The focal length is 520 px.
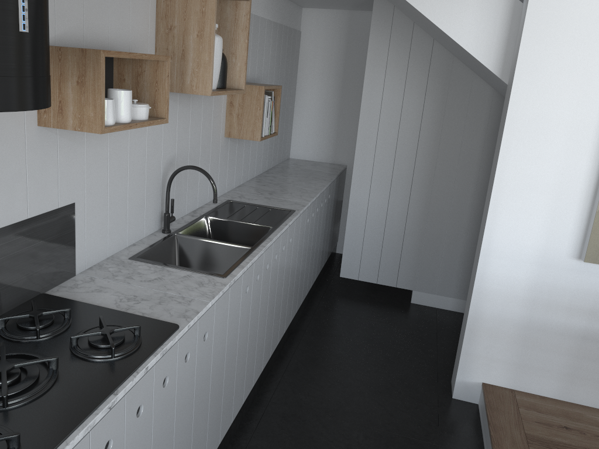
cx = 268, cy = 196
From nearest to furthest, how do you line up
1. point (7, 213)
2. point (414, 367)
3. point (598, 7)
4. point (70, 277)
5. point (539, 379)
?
point (7, 213) → point (70, 277) → point (598, 7) → point (539, 379) → point (414, 367)

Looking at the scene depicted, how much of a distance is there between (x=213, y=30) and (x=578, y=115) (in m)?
1.76

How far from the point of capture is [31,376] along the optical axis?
1.36m

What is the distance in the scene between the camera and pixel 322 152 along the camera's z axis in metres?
4.98

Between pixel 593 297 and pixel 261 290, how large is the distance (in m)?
1.68

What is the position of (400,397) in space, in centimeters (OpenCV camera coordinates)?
(74, 113, 291)

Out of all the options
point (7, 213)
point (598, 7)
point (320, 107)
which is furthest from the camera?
point (320, 107)

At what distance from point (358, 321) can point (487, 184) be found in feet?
4.51

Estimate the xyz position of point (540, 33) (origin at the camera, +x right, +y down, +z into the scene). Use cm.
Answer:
(127, -77, 244)

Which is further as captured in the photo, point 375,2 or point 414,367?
point 375,2

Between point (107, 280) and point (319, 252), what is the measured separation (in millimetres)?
2336

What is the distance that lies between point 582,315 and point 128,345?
2308 millimetres

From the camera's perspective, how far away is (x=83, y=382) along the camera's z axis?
1.37 m

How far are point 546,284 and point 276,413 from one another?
1.54m

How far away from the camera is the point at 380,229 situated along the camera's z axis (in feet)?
13.4

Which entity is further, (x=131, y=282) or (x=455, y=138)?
(x=455, y=138)

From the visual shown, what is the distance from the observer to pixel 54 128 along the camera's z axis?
1796mm

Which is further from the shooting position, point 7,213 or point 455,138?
point 455,138

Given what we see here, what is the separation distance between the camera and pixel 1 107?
40.9 inches

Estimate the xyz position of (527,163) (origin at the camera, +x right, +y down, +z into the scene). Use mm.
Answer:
(1283, -166, 2570)

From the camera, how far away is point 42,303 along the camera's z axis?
1779 millimetres

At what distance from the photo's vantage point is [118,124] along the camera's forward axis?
1766 mm

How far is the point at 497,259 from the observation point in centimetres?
271
